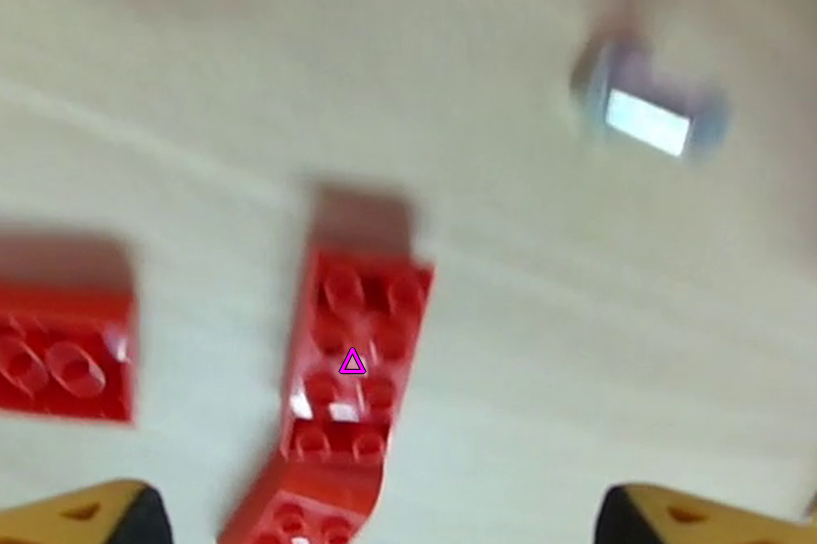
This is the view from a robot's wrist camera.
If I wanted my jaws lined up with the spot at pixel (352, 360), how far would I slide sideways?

left by 9 mm

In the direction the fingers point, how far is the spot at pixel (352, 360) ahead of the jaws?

~79 mm

